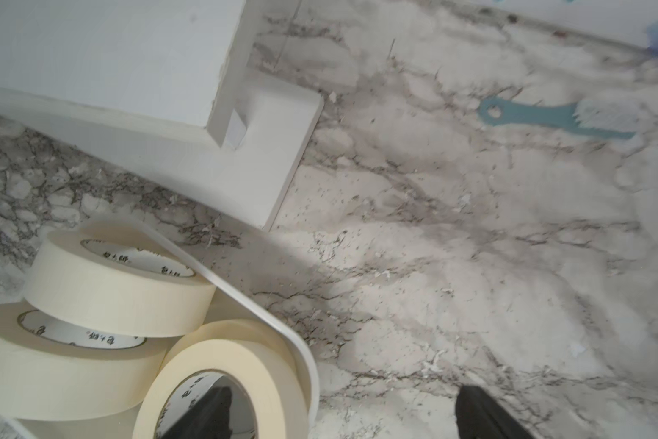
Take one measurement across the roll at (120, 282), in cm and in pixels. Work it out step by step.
Real span ≈ 5.6 cm
Edge pixels: (108, 333), (130, 246)
Apparent span = √((130 − 108)² + (333 − 246)²) = 90 px
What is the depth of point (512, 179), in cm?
29.6
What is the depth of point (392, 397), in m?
0.262
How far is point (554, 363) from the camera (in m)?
0.263
